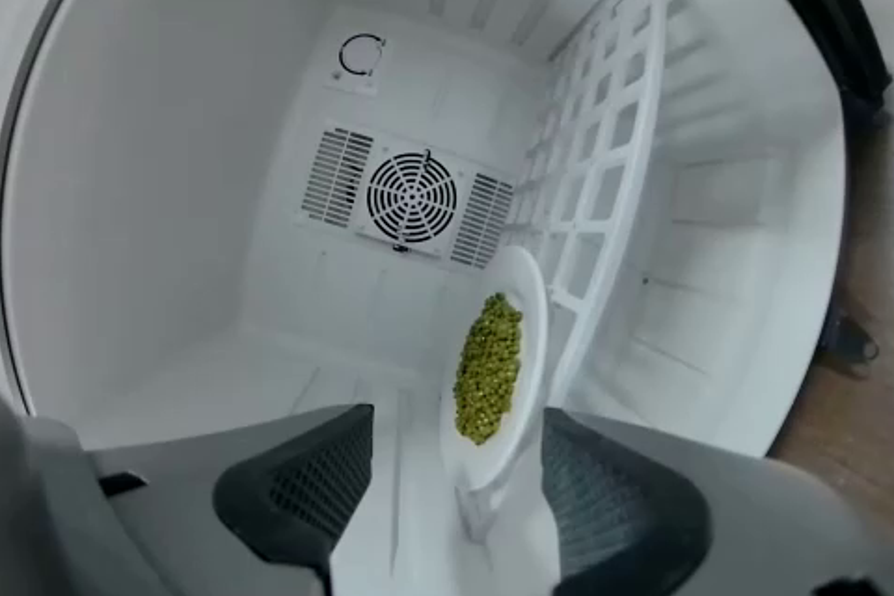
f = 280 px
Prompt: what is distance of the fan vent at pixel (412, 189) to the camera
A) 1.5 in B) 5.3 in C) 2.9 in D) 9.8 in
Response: D)

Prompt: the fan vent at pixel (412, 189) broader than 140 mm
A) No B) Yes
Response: A)

